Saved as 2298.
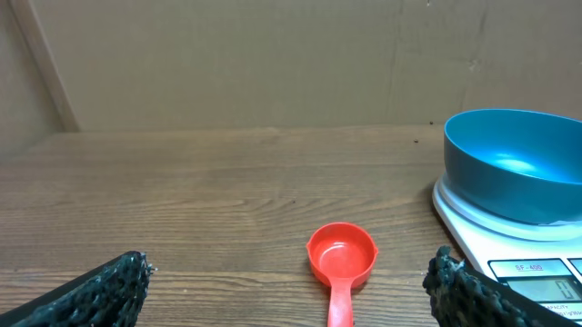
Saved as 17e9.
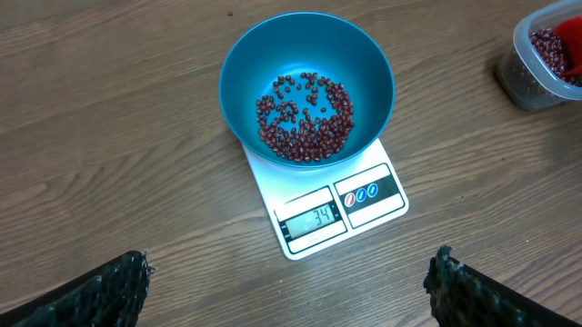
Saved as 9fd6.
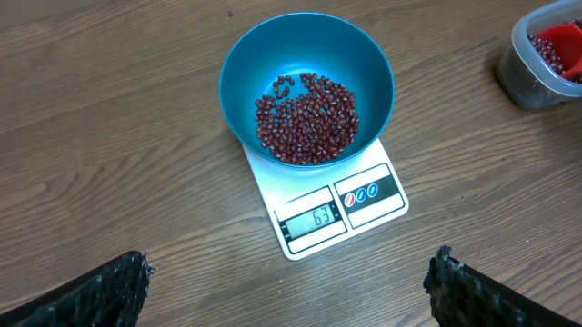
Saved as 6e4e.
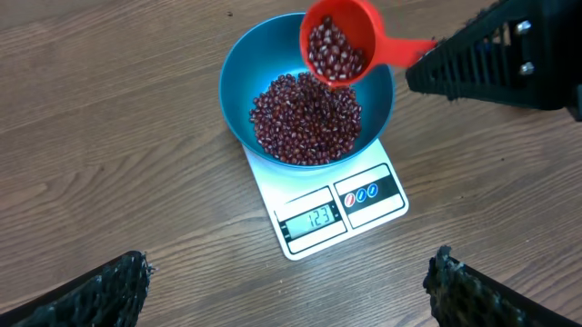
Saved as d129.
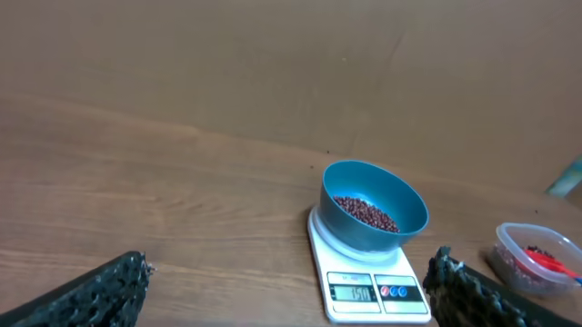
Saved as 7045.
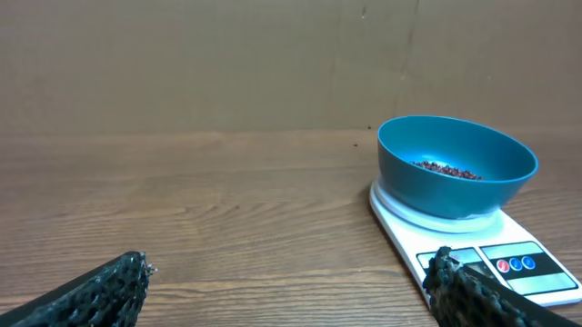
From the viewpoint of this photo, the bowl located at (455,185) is two hundred seventy-nine millimetres away.
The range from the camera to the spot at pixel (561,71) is six hundred thirty-five millimetres.
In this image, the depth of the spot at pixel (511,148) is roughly three hundred fifty-one millimetres.
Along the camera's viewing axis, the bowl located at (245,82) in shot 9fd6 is three hundred twenty-two millimetres out.
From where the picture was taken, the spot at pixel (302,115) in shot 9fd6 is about three hundred thirty-one millimetres away.
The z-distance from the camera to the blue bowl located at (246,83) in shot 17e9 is three hundred twenty-three millimetres.
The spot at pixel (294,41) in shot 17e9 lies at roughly three hundred twenty-nine millimetres from the camera.
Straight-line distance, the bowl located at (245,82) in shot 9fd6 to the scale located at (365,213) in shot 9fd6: one hundred ninety-seven millimetres.
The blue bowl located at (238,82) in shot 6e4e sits three hundred nine millimetres from the camera.
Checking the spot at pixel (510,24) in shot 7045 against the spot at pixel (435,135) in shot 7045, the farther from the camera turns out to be the spot at pixel (510,24) in shot 7045.
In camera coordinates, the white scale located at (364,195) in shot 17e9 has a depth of three hundred thirty-five millimetres.
